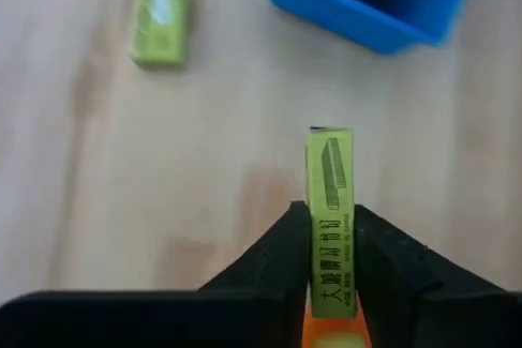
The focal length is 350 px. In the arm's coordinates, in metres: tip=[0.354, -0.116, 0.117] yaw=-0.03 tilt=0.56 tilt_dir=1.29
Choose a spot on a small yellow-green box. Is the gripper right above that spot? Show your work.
Small yellow-green box: at (329, 177)
Going straight down, the gripper lands at: (329, 219)
Gap right in the image ~ -0.004 m
Gap up in the image ~ 0.011 m
Image right, in the arm's axes = (cos(yaw), sin(yaw)) = (cos(-0.03), sin(-0.03)) = (1.000, -0.030)
Image up, in the arm's axes = (-sin(yaw), cos(yaw)) = (0.030, 1.000)
Move = gap right * image right + gap up * image up = -0.004 * (1.000, -0.030) + 0.011 * (0.030, 1.000) = (-0.004, 0.011) m
New position = tip + move = (0.354, -0.116) + (-0.004, 0.011) = (0.350, -0.105) m
Length of the move = sqrt((-0.004)**2 + 0.011**2) = 0.012 m
Lined up (within 0.02 m)? 0.012 < 0.02, so yes
